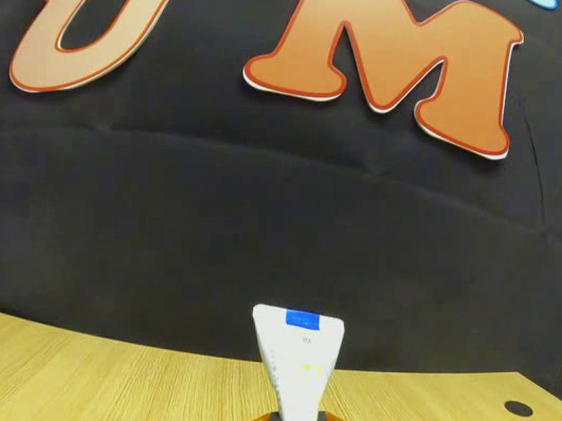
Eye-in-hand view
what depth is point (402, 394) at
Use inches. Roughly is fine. 15 in or so.
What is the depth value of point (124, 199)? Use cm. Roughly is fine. That's 39 cm.
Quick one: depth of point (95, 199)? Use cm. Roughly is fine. 39 cm, roughly.
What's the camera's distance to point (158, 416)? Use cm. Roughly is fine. 26 cm.
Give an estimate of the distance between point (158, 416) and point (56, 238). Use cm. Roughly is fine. Roughly 29 cm in a straight line.
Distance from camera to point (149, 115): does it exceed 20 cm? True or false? true
